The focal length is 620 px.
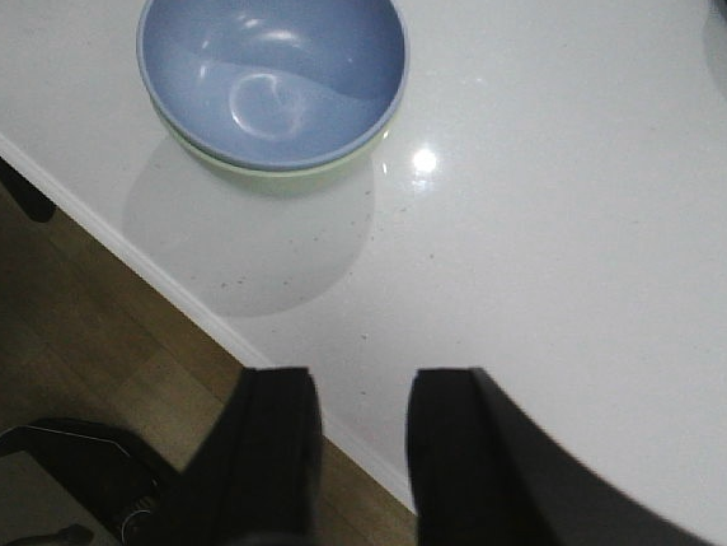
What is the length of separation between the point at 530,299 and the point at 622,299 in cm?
5.1

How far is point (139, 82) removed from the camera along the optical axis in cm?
38.3

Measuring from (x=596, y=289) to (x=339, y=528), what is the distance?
0.779 m

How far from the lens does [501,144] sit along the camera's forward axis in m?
0.386

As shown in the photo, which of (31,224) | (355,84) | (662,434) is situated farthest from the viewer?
(31,224)

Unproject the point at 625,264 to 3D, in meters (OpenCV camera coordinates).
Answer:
(0.149, -0.005, 0.361)

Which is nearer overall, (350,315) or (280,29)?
(350,315)

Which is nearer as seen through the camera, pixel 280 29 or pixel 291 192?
pixel 291 192

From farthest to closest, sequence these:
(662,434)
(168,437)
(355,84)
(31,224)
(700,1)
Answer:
(31,224) → (168,437) → (700,1) → (355,84) → (662,434)

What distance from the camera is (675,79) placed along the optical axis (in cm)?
41.6

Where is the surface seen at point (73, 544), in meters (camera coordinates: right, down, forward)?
(-0.332, 0.308, 0.727)

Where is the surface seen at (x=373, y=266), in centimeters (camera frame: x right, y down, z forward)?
(0.5, -0.4, 34.8)

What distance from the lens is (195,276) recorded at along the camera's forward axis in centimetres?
33.8

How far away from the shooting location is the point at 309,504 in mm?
91

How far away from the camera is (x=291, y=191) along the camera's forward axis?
1.081ft

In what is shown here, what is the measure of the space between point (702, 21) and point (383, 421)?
0.358 m

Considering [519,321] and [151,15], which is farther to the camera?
[519,321]

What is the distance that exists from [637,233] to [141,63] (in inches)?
11.27

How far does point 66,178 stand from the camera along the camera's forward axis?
354 millimetres

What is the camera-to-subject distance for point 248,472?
8.5cm

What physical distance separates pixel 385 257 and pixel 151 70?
0.155 meters

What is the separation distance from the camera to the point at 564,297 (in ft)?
1.150

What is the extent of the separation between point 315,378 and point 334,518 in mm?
770
